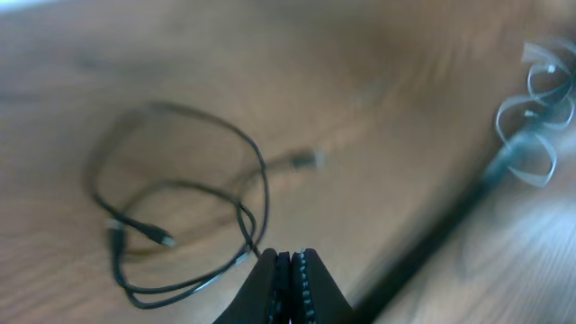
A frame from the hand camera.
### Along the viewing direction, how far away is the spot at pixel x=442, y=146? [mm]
414 mm

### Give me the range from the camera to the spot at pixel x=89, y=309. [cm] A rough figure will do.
25 cm

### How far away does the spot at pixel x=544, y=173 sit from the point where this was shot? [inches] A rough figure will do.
18 in

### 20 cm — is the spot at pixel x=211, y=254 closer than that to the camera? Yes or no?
no

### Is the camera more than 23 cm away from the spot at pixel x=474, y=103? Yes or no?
yes

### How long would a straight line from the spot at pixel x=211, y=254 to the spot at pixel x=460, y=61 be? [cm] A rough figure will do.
48 cm

